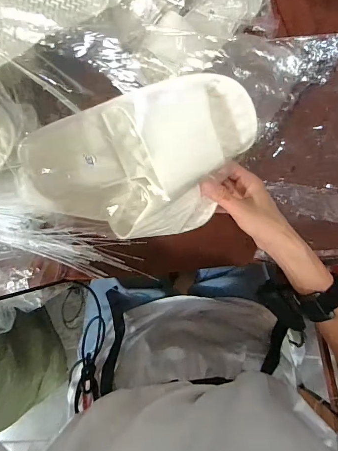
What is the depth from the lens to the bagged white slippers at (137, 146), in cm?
36.2
